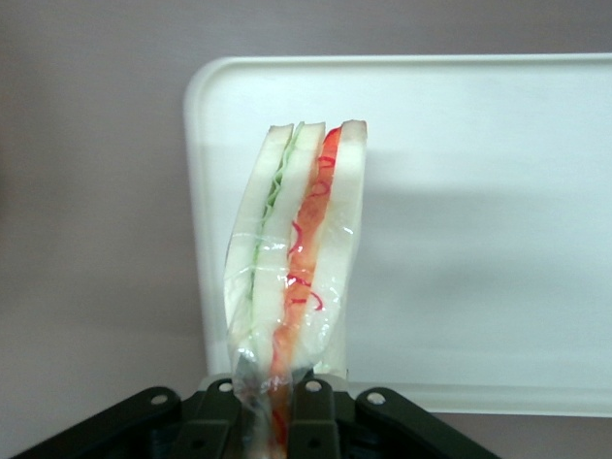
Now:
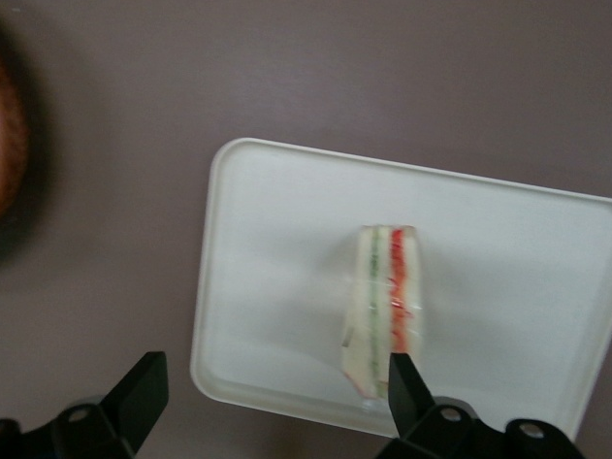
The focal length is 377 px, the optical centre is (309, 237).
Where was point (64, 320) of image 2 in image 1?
[45, 341]
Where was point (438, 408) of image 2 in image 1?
on the gripper
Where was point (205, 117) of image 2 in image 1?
[165, 42]
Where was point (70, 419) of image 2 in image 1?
on the gripper
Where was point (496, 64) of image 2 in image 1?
out of view
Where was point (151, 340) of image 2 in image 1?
[158, 345]
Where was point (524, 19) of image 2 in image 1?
out of view
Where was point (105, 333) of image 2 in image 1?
[99, 347]
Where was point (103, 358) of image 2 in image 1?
[104, 377]
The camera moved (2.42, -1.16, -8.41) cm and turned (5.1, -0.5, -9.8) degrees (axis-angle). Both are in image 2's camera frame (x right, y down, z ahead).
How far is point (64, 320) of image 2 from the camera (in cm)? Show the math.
Match in image 1: (45, 341)
Lens distortion: small
With the camera's turn undone = (45, 341) rotated by (-5.1, 0.5, 9.8) degrees = (27, 329)
Parallax in x = 27 - 64 = -37 px
Pixels from centre = 27 - 309 = -282 px
Depth = (focal length * move right - pixels from centre * move ahead) / parallax = (377 * 2.42 - (-282) * (-8.41)) / (-37) = (912.34 - 2371.62) / (-37) = -1459.28 / (-37) = 39.4 cm
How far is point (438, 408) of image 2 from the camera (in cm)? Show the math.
Match in image 1: it moves with the camera, so can't triangulate
Estimated depth ~ 10.7 cm
